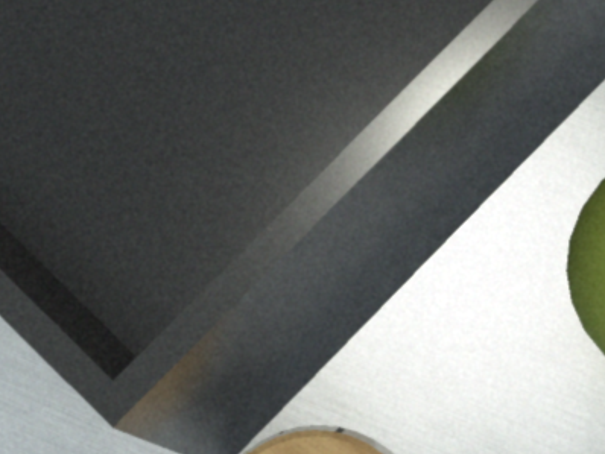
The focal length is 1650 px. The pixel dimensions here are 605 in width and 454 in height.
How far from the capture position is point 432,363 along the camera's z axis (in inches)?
22.68

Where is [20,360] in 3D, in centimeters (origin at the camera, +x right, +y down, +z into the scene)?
(-9.9, 4.7, 58.5)

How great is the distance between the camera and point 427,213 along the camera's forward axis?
49.1 cm

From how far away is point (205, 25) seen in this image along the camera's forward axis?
0.601 m

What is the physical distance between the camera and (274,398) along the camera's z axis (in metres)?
0.536

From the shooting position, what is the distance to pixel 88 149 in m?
0.595

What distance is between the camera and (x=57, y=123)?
0.597 m

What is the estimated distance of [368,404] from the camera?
22.63 inches

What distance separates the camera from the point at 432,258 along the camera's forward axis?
1.913 feet

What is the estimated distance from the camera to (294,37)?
1.963ft

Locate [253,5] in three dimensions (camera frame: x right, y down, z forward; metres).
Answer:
(-0.018, -0.080, 0.601)

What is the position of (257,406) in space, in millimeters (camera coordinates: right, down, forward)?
(-14, 56, 518)
